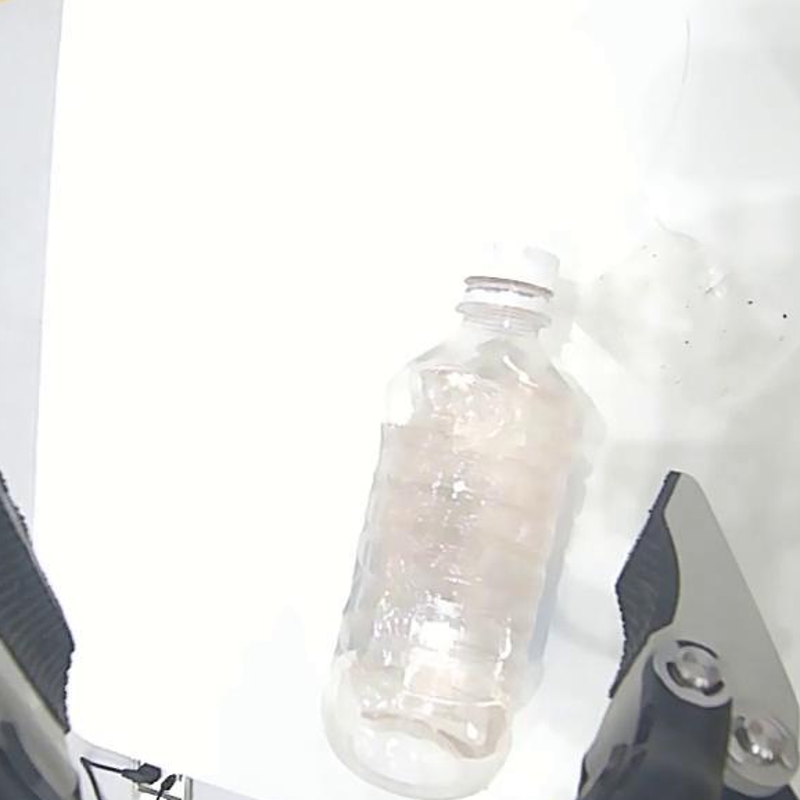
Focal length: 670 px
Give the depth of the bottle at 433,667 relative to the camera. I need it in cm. roughly 21.6 cm
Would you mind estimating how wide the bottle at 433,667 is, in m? roughly 0.063 m
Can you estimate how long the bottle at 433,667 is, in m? roughly 0.180 m
